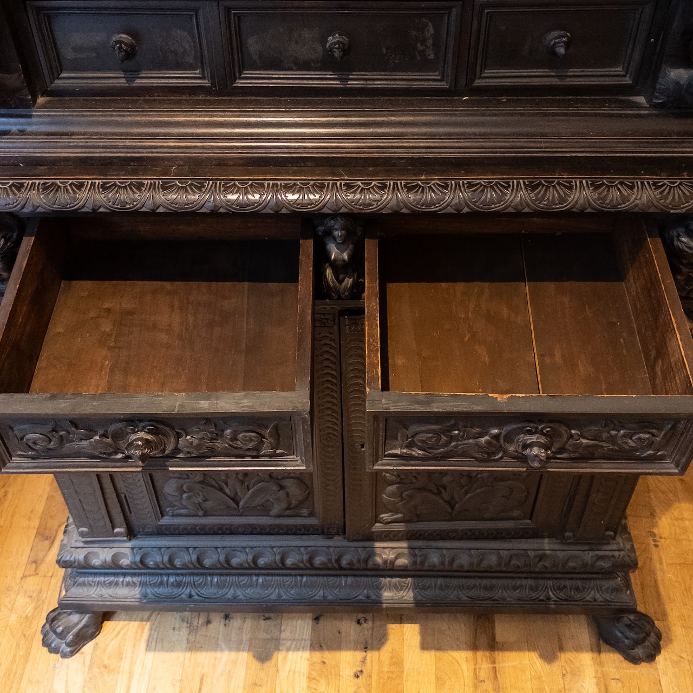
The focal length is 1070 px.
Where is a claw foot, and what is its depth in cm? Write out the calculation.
Position in the image: (631, 636)
Edge pixels: (594, 619), (661, 649)
Span in the image = √((661 − 594)² + (649 − 619)²) = 73 px
True span ≈ 15.9 cm
Depth = focal length × true span / span in the image = 1070 × 15.9 / 73 = 233.1 cm
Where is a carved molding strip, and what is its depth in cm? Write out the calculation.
Position in the image: (348, 557)
Edge pixels: (57, 557), (635, 557)
Span in the image = 635 − 57 = 578 px
True span ≈ 124.7 cm
Depth = focal length × true span / span in the image = 1070 × 124.7 / 578 = 230.8 cm
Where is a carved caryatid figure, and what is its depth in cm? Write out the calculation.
Position in the image: (341, 256)
Edge pixels: (338, 214), (345, 298)
Span in the image = √((345 − 338)² + (298 − 214)²) = 84 px
True span ≈ 15.1 cm
Depth = focal length × true span / span in the image = 1070 × 15.1 / 84 = 192.3 cm
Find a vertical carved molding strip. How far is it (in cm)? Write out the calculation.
Position in the image: (355, 431)
Edge pixels: (351, 314), (359, 539)
Span in the image = √((359 − 351)² + (539 − 314)²) = 225 px
True span ≈ 44.3 cm
Depth = focal length × true span / span in the image = 1070 × 44.3 / 225 = 210.7 cm
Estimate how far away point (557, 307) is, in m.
2.03
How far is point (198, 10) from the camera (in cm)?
178.9
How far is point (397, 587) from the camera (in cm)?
232.9
